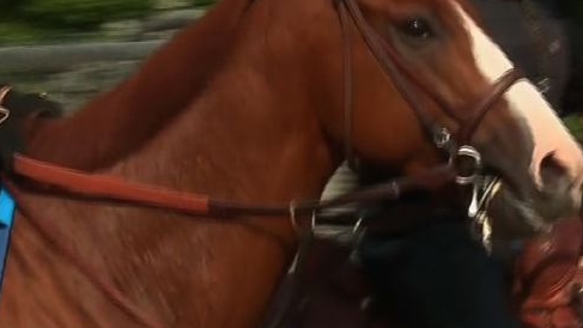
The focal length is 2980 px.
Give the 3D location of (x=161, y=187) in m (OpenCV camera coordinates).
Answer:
(-0.30, 0.05, 6.79)

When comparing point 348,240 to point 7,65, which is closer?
point 348,240

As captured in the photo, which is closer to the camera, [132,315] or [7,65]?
[132,315]

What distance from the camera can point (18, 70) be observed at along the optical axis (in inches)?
402

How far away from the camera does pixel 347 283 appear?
756cm

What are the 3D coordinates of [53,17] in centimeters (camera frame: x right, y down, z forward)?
(-100, -61, 1250)

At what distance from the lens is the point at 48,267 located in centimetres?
669

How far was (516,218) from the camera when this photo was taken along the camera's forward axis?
648cm

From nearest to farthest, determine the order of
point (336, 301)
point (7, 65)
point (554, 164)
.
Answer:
point (554, 164) → point (336, 301) → point (7, 65)

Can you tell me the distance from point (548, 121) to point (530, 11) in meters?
1.36

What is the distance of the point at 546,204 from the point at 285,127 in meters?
0.65

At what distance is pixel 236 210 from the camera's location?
672 cm

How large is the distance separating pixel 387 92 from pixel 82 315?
0.85 meters

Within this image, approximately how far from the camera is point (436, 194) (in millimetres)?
7333

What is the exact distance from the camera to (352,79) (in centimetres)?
647

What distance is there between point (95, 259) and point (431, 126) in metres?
0.85

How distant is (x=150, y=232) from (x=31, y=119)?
53 cm

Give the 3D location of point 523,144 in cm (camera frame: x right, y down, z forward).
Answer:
(49, -4, 632)

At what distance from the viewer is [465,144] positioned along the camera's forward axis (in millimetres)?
6395

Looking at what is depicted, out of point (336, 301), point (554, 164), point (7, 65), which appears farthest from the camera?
point (7, 65)

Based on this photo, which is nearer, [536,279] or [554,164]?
[554,164]

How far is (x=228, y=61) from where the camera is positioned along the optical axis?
22.1 feet

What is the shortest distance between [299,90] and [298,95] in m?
0.01
